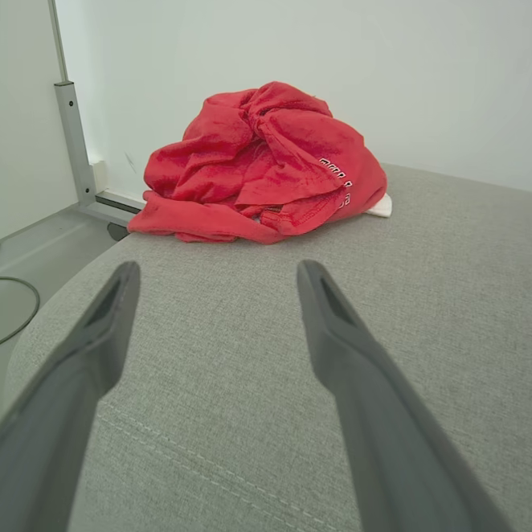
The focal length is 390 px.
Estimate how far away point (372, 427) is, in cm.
6.5
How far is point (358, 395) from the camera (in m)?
0.07
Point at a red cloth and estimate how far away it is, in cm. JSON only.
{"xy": [268, 173], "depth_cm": 37.7}
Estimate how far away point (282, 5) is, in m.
0.68
